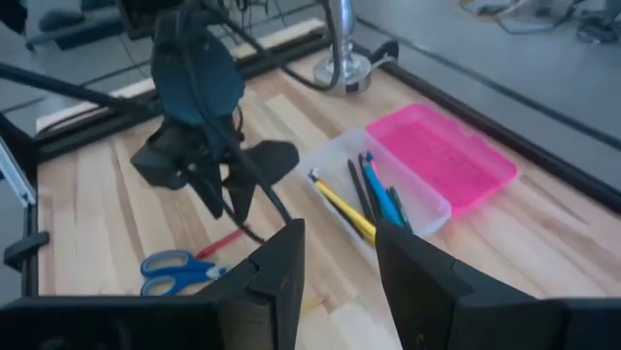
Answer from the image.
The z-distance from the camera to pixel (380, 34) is 2.8 metres.
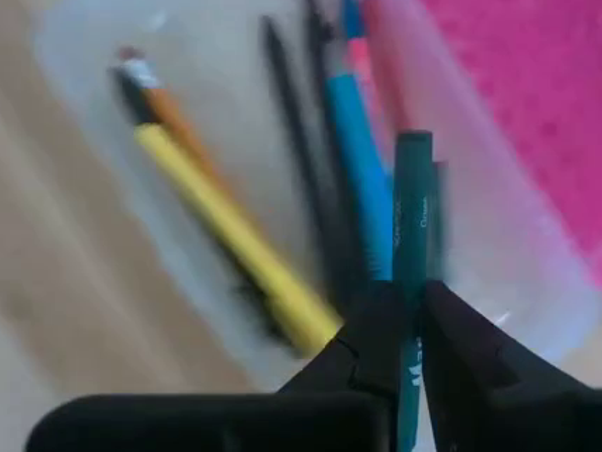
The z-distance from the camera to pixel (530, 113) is 0.2 metres.
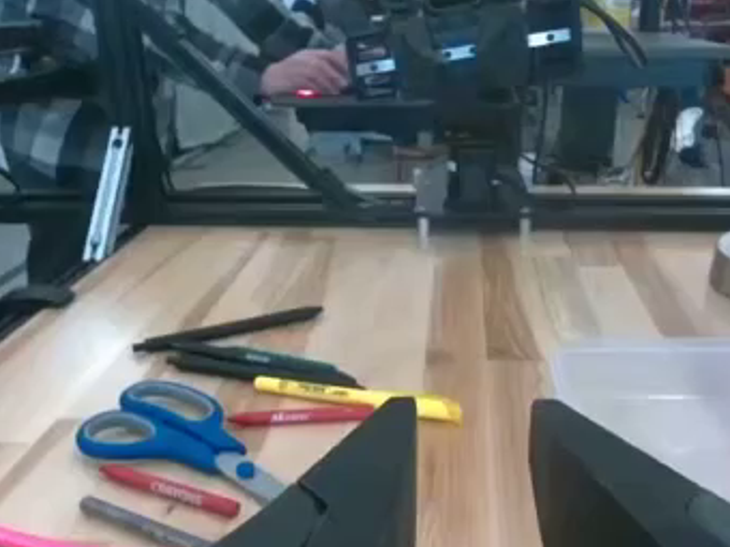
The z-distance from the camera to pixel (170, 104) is 0.8 metres.
